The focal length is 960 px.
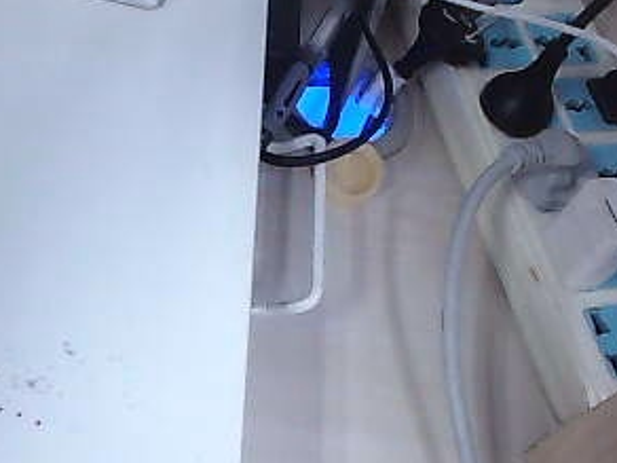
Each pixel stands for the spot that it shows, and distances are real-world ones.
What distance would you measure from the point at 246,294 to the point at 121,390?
6.2 centimetres

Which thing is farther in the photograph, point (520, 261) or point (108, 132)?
point (520, 261)

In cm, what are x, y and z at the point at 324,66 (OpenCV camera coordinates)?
(0.7, -7.9, 46.4)

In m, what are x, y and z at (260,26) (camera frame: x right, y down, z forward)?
(-0.022, -0.092, 0.434)

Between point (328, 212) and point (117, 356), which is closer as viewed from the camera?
point (117, 356)

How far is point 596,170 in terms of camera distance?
482 millimetres

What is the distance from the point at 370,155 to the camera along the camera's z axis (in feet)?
1.565

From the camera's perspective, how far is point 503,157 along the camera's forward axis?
1.431ft

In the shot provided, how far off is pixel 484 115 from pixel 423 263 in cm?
8.1

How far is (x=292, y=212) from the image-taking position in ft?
1.447

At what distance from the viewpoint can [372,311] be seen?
0.444 metres

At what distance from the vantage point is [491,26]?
507 mm

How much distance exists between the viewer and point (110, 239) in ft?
1.168

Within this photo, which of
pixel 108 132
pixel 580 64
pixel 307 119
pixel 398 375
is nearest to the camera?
pixel 108 132

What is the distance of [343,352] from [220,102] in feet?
0.401

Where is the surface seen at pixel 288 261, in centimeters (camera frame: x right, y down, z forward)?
(-0.9, 1.3, 42.0)

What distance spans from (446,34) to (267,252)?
14.8cm

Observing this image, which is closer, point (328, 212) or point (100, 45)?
point (100, 45)

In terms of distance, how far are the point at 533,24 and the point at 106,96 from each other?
0.247 metres

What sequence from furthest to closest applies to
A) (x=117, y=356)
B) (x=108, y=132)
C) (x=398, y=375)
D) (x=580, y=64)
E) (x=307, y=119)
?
(x=580, y=64), (x=307, y=119), (x=398, y=375), (x=108, y=132), (x=117, y=356)

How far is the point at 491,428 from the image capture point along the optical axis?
1.406 ft

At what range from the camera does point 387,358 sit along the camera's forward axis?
43.3 cm

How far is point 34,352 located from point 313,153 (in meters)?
0.168
